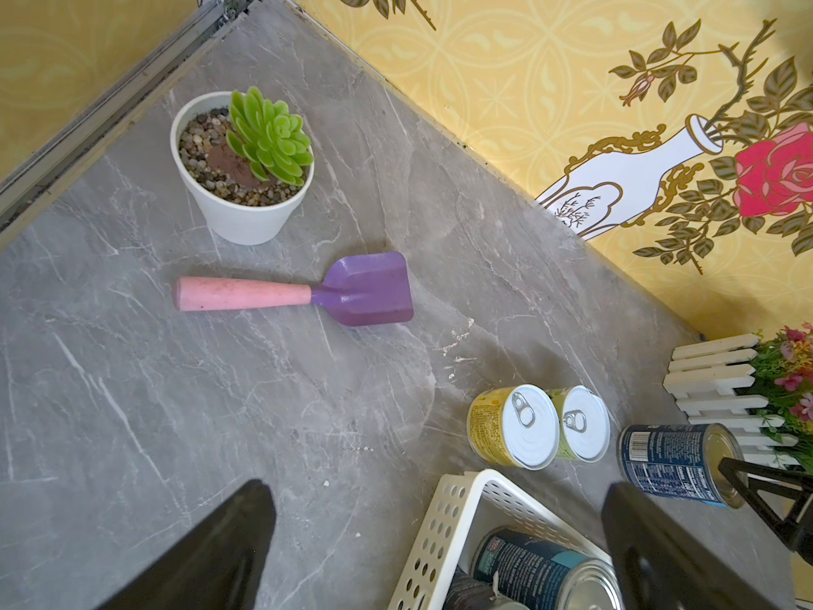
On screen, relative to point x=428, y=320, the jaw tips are lower.
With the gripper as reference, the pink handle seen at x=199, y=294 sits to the left.
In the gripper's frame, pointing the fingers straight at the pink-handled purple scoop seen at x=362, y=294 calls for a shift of 7.0cm to the left and 6.2cm down.
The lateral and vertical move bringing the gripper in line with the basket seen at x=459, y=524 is 2.0cm to the right and 17.0cm down.
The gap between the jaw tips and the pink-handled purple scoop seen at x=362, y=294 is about 27.1cm.
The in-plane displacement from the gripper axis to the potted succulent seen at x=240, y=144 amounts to 12.9cm to the left and 7.1cm up.
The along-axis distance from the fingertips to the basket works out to 10.2cm.
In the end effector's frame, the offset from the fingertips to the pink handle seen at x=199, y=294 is 17.7cm to the left, 2.6cm down and 17.7cm forward.
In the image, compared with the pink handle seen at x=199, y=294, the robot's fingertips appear lower.
